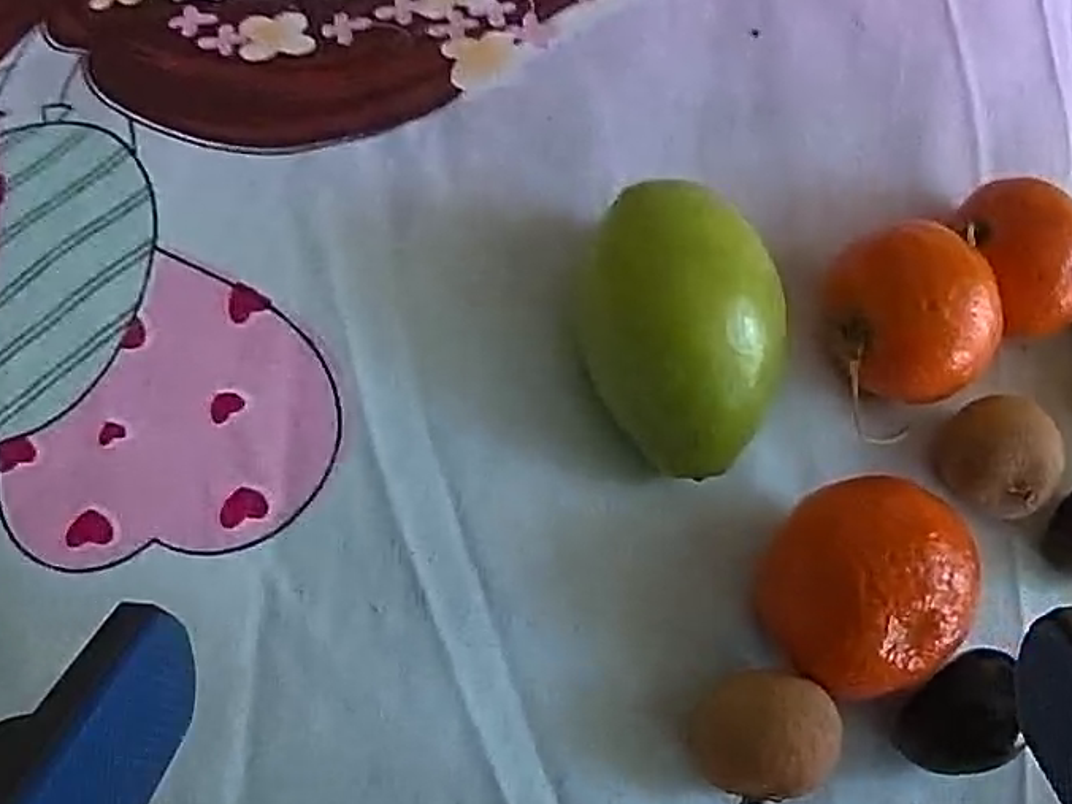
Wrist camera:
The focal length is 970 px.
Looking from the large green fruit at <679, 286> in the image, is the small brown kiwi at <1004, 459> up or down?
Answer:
down
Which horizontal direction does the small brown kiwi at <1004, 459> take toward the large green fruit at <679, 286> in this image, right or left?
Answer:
left
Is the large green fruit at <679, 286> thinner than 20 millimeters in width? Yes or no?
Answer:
no
